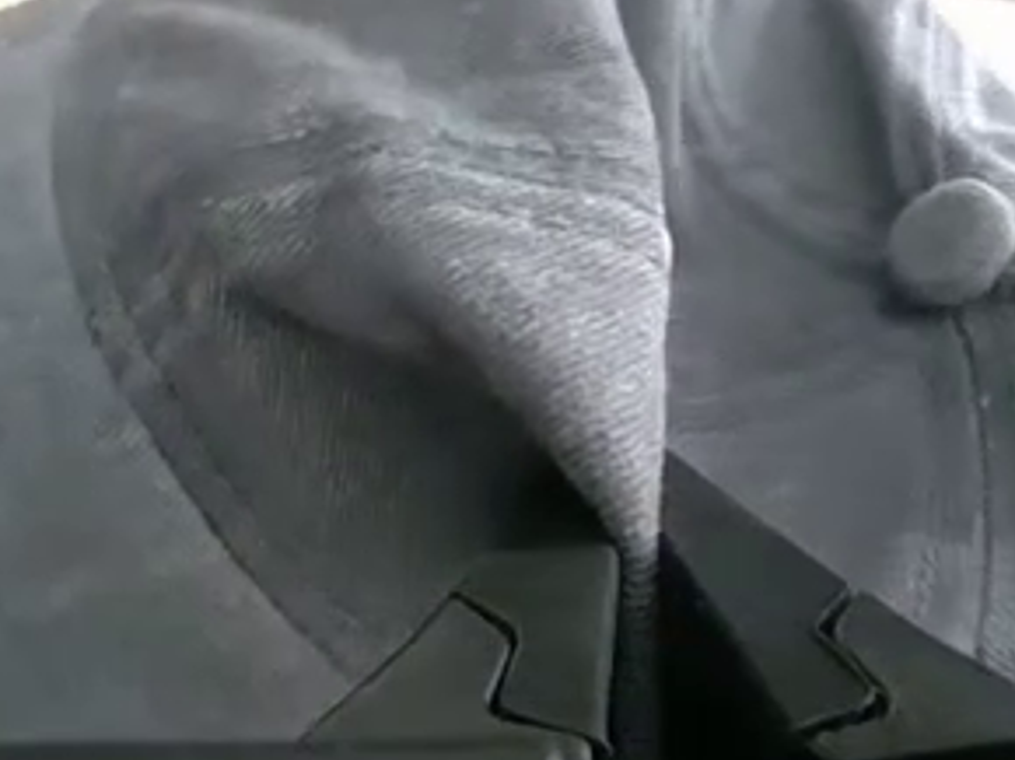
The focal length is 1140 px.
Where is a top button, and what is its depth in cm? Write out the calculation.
Pixel: (953, 236)
Opposite edges: (953, 180), (953, 306)
Span in pixels = 306 − 180 = 126 px
Real span ≈ 1.4 cm
Depth = focal length × real span ÷ span in pixels = 1140 × 1.4 ÷ 126 = 12.7 cm
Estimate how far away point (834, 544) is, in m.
0.125
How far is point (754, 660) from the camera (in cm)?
6.6
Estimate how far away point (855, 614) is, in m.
0.071
